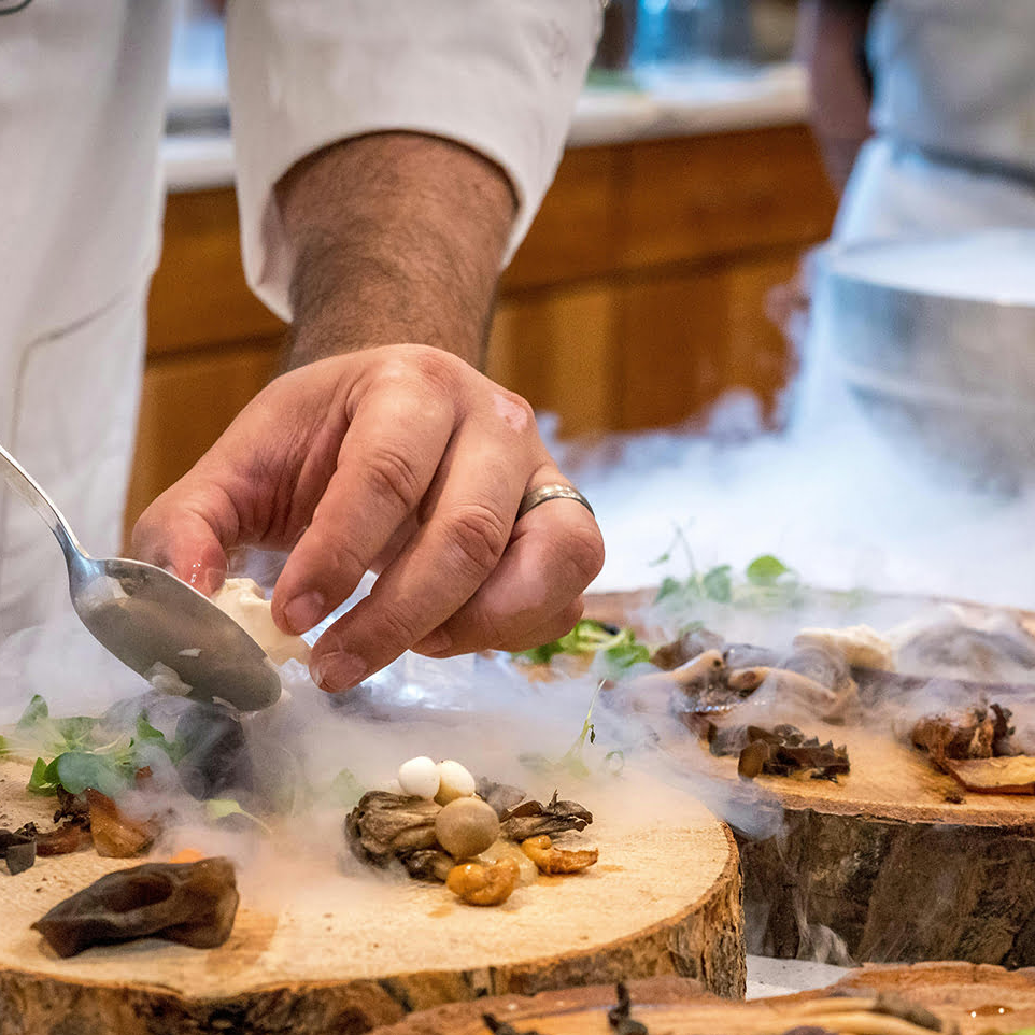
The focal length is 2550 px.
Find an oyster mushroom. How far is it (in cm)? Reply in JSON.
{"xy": [147, 907], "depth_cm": 76.3}
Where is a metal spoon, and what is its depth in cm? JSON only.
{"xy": [111, 583], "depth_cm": 87.1}
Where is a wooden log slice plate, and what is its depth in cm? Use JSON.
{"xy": [974, 844], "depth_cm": 89.4}
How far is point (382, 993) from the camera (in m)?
0.750
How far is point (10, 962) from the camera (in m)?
0.753
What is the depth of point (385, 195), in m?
1.114
